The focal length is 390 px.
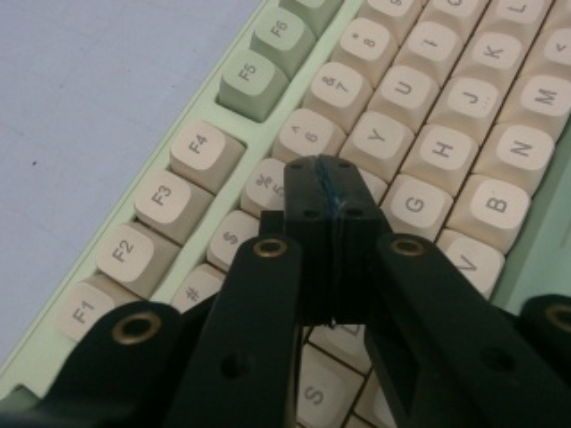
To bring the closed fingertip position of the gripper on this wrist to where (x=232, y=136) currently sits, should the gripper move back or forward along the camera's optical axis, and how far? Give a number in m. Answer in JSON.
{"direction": "forward", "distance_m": 0.020}

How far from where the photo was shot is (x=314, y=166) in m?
0.112

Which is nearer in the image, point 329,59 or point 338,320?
point 338,320

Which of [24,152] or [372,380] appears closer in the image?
[372,380]

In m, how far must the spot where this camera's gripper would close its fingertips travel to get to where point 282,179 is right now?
0.011

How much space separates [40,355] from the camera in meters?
0.114

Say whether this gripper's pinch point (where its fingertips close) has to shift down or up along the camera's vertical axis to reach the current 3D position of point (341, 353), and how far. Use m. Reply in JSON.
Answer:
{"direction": "down", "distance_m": 0.040}

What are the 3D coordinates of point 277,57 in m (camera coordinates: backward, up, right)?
(-0.126, 0.051, -0.003)

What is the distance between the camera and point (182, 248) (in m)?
0.117

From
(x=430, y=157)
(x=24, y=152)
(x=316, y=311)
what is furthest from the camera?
(x=24, y=152)

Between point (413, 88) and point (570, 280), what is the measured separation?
6.9cm

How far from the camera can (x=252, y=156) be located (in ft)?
0.403

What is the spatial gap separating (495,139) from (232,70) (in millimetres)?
83

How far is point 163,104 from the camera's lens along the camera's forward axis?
17.7 centimetres

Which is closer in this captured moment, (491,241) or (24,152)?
(491,241)

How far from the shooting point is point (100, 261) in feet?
0.360

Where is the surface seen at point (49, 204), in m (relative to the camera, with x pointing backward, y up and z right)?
(-0.171, 0.004, -0.103)

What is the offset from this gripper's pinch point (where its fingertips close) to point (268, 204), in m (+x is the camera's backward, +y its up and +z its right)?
(-0.002, -0.002, -0.013)

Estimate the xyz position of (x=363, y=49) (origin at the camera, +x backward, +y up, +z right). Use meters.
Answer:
(-0.123, 0.053, 0.025)

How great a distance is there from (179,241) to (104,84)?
0.116 meters

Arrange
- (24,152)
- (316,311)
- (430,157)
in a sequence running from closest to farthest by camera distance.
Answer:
(316,311) < (430,157) < (24,152)

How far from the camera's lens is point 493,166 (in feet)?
0.353

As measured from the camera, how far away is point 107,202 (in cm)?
16.5

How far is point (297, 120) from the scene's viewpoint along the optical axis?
0.117 meters
